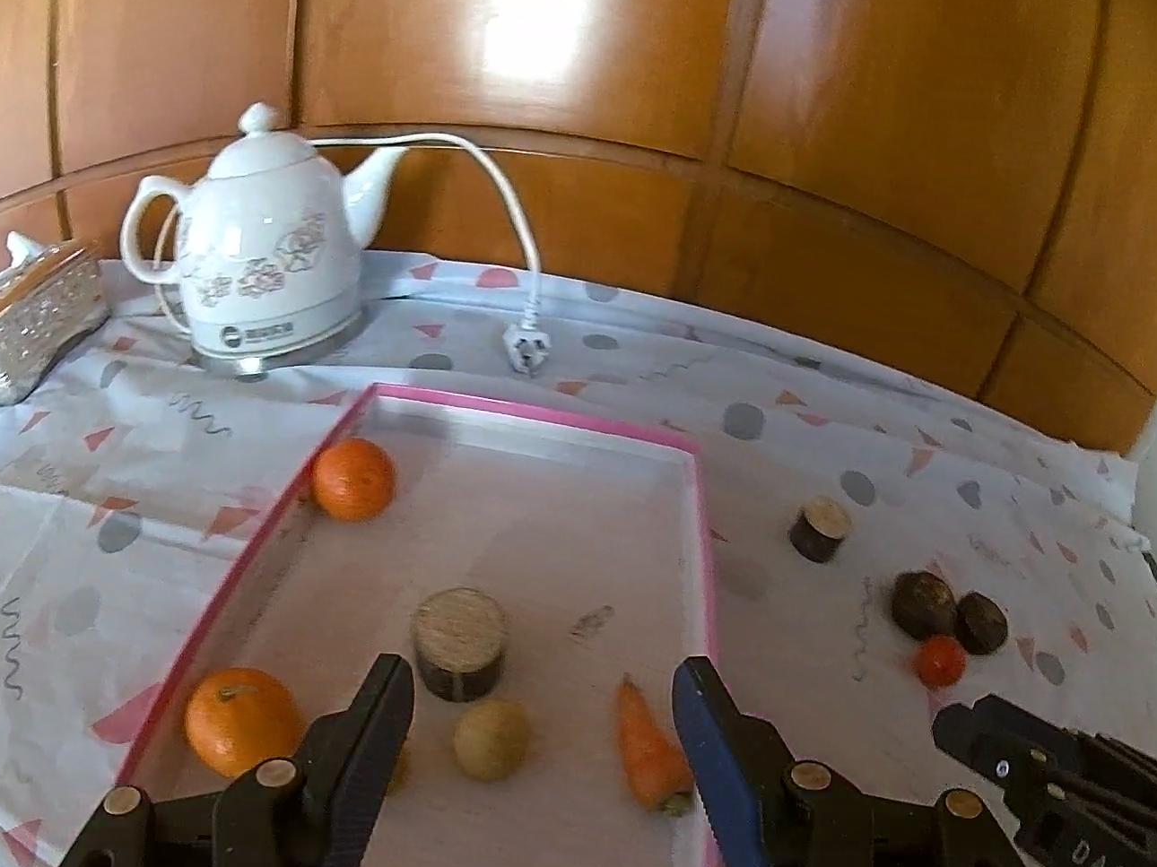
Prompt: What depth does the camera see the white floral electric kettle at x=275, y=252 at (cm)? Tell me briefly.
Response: The distance from the camera to the white floral electric kettle at x=275, y=252 is 31 centimetres.

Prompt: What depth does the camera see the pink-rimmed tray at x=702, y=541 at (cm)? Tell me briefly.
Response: The distance from the camera to the pink-rimmed tray at x=702, y=541 is 24 centimetres.

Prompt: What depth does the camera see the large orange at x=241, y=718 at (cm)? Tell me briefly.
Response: The distance from the camera to the large orange at x=241, y=718 is 15 centimetres.

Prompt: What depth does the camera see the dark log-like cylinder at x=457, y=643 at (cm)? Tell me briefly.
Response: The distance from the camera to the dark log-like cylinder at x=457, y=643 is 19 centimetres.

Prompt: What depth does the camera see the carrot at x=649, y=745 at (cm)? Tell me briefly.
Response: The distance from the camera to the carrot at x=649, y=745 is 18 centimetres.

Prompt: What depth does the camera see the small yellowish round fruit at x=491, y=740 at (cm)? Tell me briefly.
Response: The distance from the camera to the small yellowish round fruit at x=491, y=740 is 17 centimetres.

